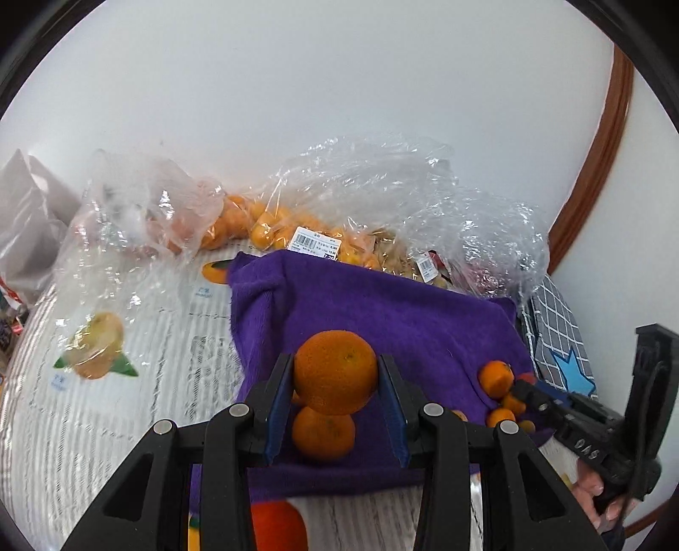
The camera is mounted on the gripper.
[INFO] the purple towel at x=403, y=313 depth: 300mm
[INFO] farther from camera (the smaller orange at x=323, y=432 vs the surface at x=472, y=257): the surface at x=472, y=257
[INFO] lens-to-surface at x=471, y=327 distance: 320mm
